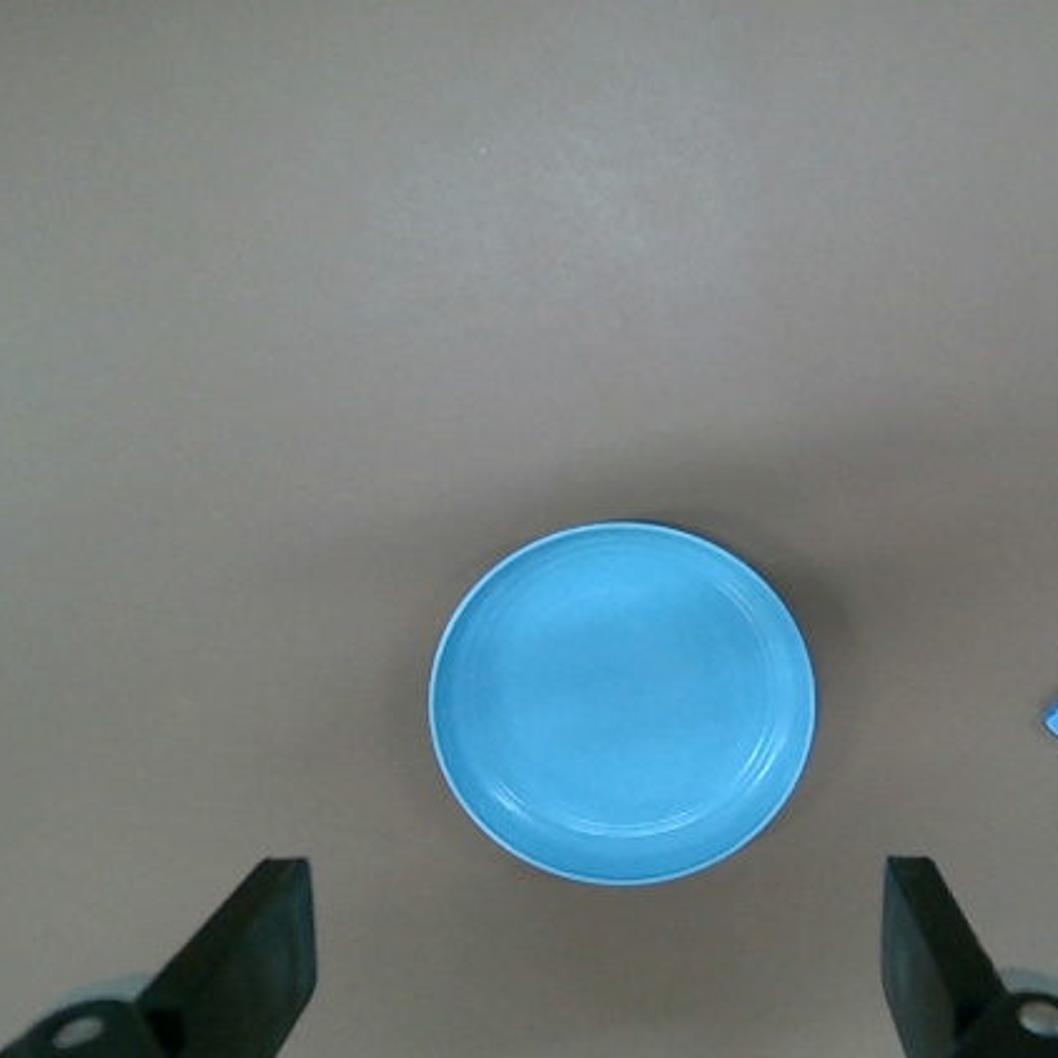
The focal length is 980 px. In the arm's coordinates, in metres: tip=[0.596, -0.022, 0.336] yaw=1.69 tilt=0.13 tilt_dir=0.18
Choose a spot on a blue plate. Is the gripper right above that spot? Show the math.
Blue plate: at (623, 688)
Where the gripper would land: (636, 486)
Error right in the image ≈ -0.010 m
Error up in the image ≈ -0.108 m
Image right, in the arm's axes = (cos(yaw), sin(yaw)) = (cos(1.69), sin(1.69)) = (-0.119, 0.993)
Image up, in the arm's axes = (-sin(yaw), cos(yaw)) = (-0.993, -0.119)
Move = error right · image right + error up · image up = -0.010 · (-0.119, 0.993) + (-0.108) · (-0.993, -0.119) = (0.108, 0.003) m
Target = tip + move = (0.596, -0.022) + (0.108, 0.003) = (0.704, -0.019) m
Distance to move = √(0.108² + 0.003²) = 0.108 m
Lined up (within 0.02 m)? 0.108 ≥ 0.02, so no
